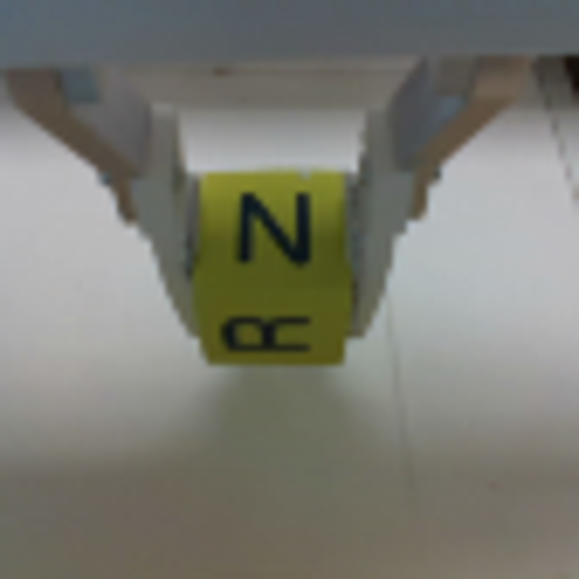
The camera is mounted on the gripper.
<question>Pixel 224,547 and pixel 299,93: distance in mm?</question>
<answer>179 millimetres</answer>
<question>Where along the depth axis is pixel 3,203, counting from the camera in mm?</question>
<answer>257 millimetres</answer>
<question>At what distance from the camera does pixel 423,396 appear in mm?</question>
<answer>223 millimetres</answer>
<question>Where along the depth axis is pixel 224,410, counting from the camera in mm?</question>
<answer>218 millimetres</answer>
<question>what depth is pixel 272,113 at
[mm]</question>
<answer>287 millimetres</answer>
